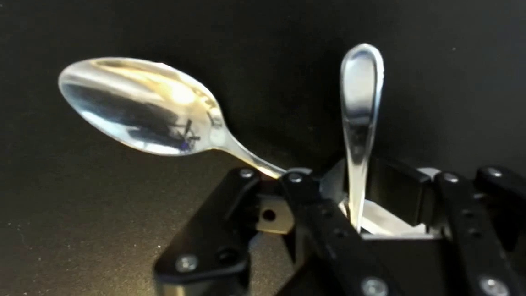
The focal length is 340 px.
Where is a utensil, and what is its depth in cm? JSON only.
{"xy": [361, 68], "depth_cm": 14.5}
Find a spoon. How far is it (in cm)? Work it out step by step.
Position in the image: (139, 99)
Endpoints: (165, 155), (182, 72)
Size in pixels = √((182 - 165)² + (155 - 72)²) = 85 px
True size ≈ 3.6 cm
Depth = focal length · true size / size in pixels = 340 · 3.6 / 85 = 14.4 cm
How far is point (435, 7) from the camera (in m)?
0.142
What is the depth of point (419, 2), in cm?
14.1
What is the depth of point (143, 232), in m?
0.175
